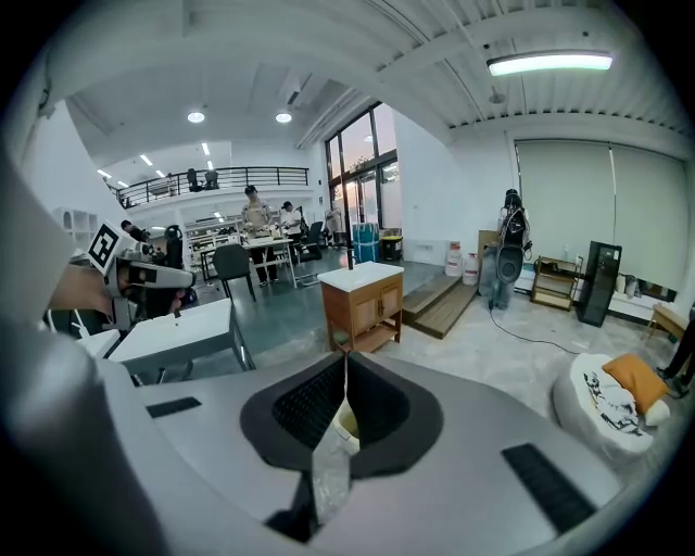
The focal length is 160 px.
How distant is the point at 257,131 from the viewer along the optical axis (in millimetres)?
4591

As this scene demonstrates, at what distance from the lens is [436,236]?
10.251 feet

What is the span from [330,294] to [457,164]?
3.321 metres

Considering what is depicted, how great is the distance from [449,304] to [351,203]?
15.428 feet

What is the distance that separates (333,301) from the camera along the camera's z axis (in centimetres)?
121.4

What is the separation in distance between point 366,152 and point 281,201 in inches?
147.56

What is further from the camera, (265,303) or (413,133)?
(413,133)

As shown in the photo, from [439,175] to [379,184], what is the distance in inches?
76.75

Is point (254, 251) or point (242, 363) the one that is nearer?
point (242, 363)

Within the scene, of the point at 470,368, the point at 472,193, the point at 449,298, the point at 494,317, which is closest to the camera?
the point at 470,368

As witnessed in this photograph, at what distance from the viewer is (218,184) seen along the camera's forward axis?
480.8 cm

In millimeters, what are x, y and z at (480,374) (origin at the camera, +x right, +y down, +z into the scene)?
(1087, 815, 1007)

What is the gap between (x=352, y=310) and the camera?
1.068m

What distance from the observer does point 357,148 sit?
15.253 ft

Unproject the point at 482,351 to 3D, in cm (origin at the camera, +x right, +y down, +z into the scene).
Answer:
(128.6, 73.1, 122.4)

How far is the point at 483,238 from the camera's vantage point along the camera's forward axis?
236.8 cm

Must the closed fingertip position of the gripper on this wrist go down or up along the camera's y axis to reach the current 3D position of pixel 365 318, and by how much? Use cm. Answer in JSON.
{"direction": "down", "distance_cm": 26.8}

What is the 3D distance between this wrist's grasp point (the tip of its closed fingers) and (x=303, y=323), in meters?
1.548

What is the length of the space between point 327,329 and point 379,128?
540.0cm

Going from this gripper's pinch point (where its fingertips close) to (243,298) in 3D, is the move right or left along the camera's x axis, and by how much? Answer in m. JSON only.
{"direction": "left", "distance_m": 1.542}

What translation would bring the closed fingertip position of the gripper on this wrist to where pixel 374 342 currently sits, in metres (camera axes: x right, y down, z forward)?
(0.248, 0.568, 1.321)

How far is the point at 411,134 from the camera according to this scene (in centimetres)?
286.8

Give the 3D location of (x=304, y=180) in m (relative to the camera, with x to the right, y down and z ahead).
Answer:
(-1.865, -4.071, 6.453)

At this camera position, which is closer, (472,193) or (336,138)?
(472,193)

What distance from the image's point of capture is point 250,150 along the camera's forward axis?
495.7 cm

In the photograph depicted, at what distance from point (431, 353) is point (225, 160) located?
323.33 inches

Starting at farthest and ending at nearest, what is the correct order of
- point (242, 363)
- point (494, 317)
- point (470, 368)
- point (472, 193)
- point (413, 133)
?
point (413, 133) > point (472, 193) > point (494, 317) > point (470, 368) > point (242, 363)
